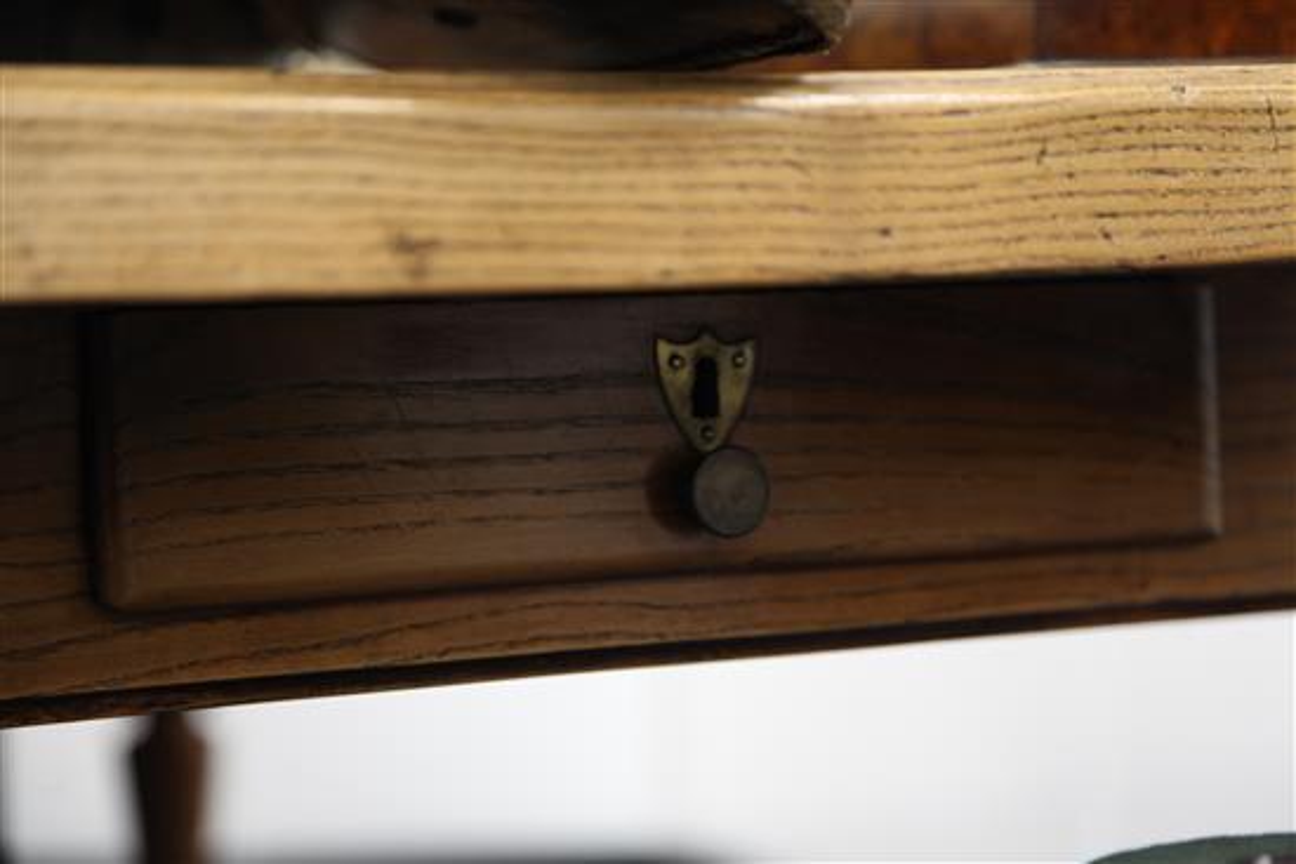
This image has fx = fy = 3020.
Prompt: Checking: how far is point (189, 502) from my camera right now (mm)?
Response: Close to 901 mm.

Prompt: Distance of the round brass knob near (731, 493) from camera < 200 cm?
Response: Yes.

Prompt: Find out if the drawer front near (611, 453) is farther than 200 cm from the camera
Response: No.

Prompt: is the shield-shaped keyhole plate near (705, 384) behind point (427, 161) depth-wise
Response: Yes.

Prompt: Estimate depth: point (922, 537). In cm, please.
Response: 98.9 cm from the camera.

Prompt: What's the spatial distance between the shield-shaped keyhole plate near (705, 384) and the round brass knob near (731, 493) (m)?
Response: It comes to 0.037 m.

